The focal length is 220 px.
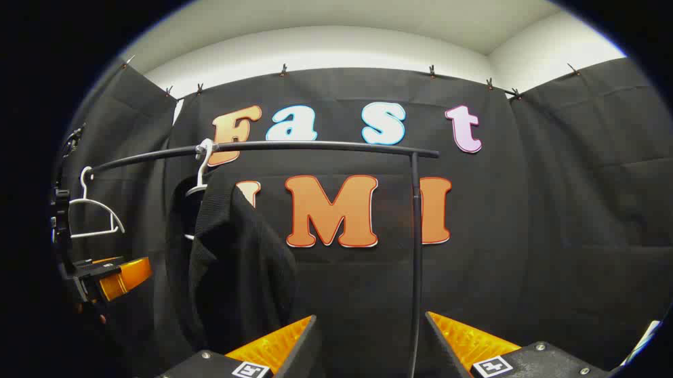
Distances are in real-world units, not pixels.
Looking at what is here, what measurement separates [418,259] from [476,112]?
3.307ft

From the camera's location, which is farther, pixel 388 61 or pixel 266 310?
pixel 388 61

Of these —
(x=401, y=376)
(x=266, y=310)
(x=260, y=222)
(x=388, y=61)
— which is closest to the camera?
(x=266, y=310)

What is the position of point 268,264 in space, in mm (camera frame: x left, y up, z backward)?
(87, -103, -245)

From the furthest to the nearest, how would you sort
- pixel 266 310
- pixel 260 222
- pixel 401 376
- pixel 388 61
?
pixel 388 61, pixel 401 376, pixel 260 222, pixel 266 310

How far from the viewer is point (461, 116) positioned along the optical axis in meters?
0.920

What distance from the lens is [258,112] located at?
3.416ft

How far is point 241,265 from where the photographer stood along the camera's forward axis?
23.4cm

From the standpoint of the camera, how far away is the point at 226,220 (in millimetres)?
246

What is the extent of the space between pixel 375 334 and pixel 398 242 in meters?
0.524

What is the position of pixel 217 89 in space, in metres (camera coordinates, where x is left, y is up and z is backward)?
(0.797, 0.764, -1.116)

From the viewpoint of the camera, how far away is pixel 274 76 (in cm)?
108.9

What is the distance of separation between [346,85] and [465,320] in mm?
1490

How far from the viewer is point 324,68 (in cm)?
106.3

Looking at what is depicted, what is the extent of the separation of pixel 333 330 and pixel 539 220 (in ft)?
4.046

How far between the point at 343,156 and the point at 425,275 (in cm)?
69.3

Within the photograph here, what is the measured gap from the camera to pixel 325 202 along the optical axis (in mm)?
902

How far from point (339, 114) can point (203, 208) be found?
877 millimetres

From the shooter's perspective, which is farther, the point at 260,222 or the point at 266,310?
the point at 260,222

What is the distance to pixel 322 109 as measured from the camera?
3.311ft

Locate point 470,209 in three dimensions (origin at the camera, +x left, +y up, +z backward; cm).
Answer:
(-59.8, -9.1, -83.6)

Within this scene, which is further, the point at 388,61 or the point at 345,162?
the point at 388,61

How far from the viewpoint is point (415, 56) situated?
1.073 metres
